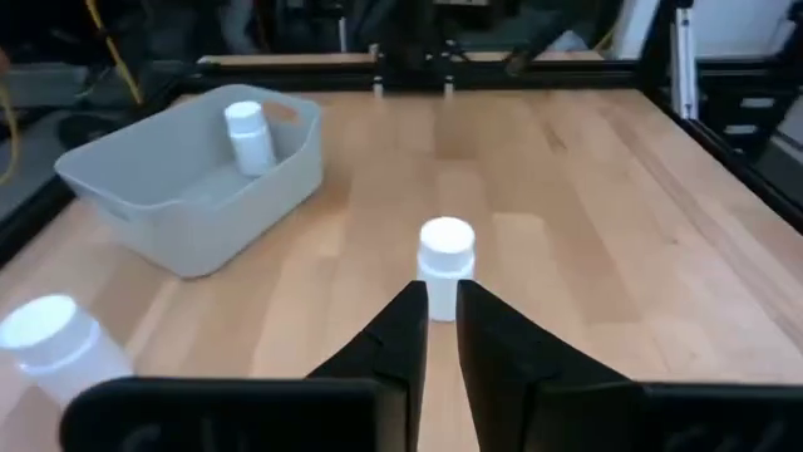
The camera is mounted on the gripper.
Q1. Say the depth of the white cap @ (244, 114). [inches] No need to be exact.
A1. The camera is 16 inches from the white cap @ (244, 114).

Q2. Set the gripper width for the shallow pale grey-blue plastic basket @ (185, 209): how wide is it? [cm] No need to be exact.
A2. 19 centimeters, roughly.

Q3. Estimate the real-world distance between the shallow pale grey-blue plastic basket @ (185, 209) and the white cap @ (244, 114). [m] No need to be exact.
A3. About 0.15 meters apart.

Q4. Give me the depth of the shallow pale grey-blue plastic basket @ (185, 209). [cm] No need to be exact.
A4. The depth is 29 centimeters.

